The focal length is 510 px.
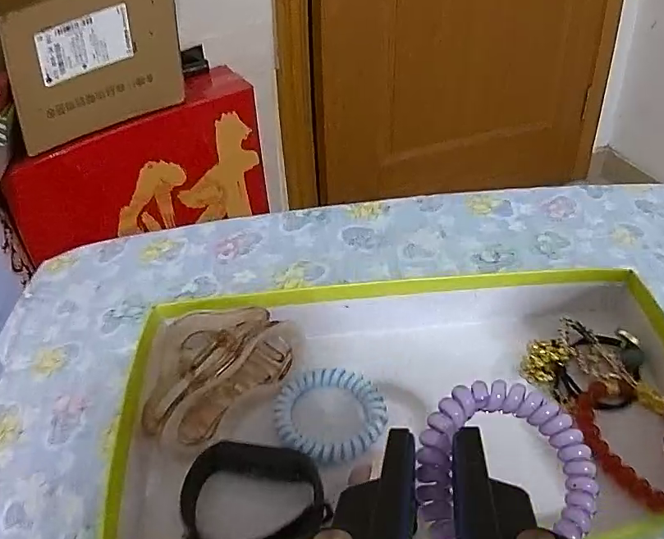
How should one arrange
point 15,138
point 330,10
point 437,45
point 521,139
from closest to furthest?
point 15,138 < point 330,10 < point 437,45 < point 521,139

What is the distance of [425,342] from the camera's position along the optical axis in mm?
271

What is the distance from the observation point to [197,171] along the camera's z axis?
743 millimetres

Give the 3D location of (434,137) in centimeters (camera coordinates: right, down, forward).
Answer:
(21.6, -29.2, 106.6)

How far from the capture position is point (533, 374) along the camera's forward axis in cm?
24.4

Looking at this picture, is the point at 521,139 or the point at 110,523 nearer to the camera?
the point at 110,523

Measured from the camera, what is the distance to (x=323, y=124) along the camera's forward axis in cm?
93.9

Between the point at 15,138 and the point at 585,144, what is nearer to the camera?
the point at 15,138

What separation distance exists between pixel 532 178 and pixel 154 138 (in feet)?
3.313

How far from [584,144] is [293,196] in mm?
873

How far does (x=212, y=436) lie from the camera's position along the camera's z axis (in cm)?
22.0

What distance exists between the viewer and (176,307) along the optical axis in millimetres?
268

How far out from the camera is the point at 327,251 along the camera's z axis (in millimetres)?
345

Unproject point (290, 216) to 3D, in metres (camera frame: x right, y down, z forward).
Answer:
(-0.032, -0.040, 0.381)

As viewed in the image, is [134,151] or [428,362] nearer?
[428,362]

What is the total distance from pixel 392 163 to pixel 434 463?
984 millimetres

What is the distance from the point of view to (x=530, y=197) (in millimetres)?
383

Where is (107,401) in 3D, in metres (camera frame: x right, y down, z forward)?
(-0.129, 0.070, 0.258)

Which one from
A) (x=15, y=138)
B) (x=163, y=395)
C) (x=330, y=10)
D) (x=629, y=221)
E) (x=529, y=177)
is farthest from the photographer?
(x=529, y=177)

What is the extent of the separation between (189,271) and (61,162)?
0.422m

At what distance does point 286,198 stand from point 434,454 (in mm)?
942

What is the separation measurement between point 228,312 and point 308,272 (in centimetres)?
9.5

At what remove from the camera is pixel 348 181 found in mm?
1037
